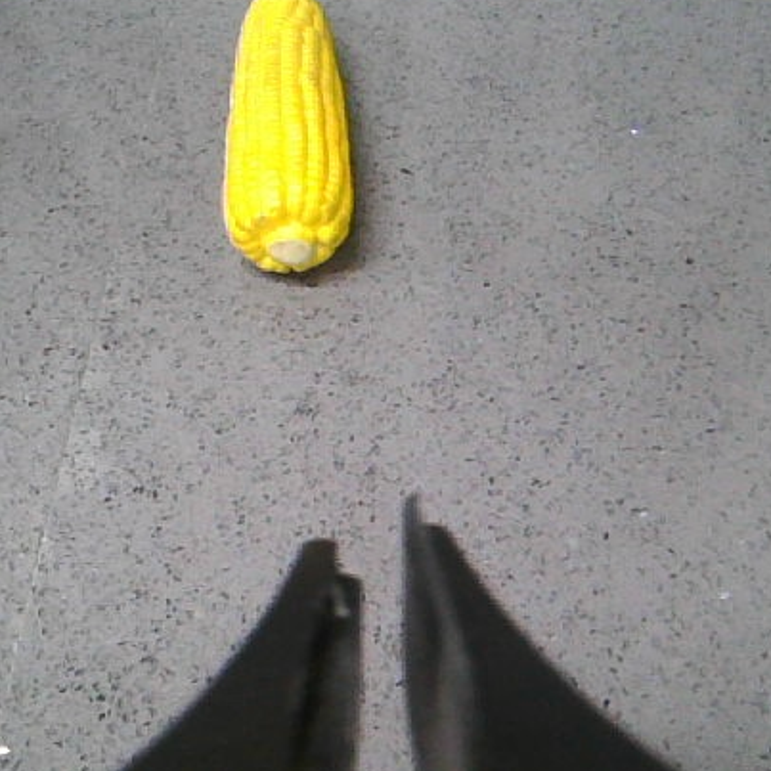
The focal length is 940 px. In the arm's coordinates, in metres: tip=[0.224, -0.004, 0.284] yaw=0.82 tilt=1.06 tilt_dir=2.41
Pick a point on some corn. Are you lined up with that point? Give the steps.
Corn: pixel (291, 123)
Spot straight below the gripper: below the image
Offset right in the image ≈ -0.036 m
Offset up in the image ≈ 0.261 m
Image right, in the arm's axes = (cos(yaw), sin(yaw)) = (cos(0.82), sin(0.82)) = (0.682, 0.731)
Image up, in the arm's axes = (-sin(yaw), cos(yaw)) = (-0.731, 0.682)
Move = offset right × image right + offset up × image up = -0.036 × (0.682, 0.731) + 0.261 × (-0.731, 0.682) = (-0.215, 0.152) m
New position = tip + move = (0.224, -0.004) + (-0.215, 0.152) = (0.009, 0.148) m
Length of the move = √((-0.215)² + 0.152²) = 0.263 m
Lined up (within 0.02 m)? 0.263 ≥ 0.02, so no
